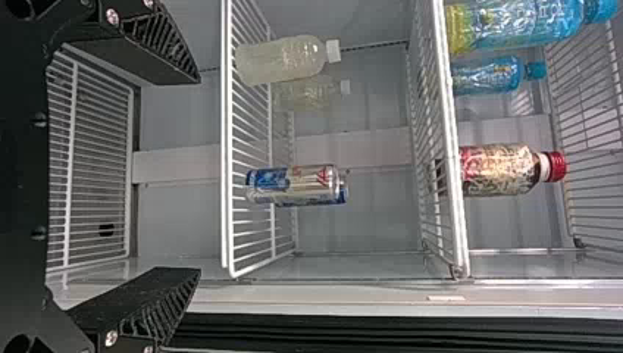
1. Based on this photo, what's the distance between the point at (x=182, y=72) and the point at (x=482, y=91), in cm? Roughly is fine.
54 cm
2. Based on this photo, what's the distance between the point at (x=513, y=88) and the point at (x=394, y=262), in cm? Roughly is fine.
36 cm
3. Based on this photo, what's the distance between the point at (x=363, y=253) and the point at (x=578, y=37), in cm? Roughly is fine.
60 cm
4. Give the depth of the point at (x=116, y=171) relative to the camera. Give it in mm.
810 mm
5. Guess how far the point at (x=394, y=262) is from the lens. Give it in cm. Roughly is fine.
55 cm
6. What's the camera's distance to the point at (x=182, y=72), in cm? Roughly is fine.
16 cm
